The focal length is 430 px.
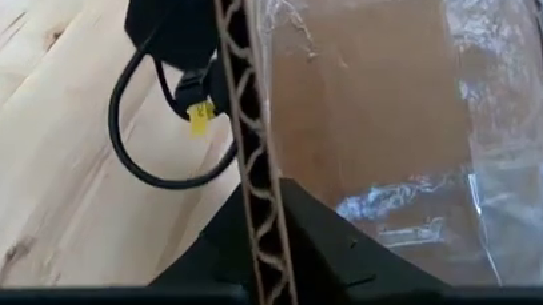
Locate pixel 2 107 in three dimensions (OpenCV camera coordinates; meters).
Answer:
(-0.286, -0.048, 0.429)

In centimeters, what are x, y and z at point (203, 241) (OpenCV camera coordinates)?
(-1.1, 1.5, 7.2)

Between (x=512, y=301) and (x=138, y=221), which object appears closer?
(x=512, y=301)

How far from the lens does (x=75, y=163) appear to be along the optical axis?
0.435 metres

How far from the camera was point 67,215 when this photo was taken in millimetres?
410

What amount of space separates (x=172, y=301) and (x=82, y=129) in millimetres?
465

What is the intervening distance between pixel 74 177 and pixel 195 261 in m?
0.410

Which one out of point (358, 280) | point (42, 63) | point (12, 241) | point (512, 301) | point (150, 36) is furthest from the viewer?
point (42, 63)

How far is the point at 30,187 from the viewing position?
0.407 metres

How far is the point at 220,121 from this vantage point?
0.523 m

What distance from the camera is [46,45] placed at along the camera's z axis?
479 millimetres

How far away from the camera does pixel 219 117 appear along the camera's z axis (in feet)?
1.722

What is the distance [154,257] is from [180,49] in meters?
0.237

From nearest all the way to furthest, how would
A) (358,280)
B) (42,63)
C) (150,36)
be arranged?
(358,280), (150,36), (42,63)

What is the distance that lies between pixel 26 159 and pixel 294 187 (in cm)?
40.6

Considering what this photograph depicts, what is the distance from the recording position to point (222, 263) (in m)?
0.065

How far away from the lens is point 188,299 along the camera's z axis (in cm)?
3.5

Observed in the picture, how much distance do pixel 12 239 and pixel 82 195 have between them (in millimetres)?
73

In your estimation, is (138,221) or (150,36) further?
(138,221)

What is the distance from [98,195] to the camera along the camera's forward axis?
16.91 inches

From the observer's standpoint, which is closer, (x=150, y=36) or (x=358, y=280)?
(x=358, y=280)

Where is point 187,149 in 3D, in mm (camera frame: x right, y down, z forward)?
(-97, -3, 490)

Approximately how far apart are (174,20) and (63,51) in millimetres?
300
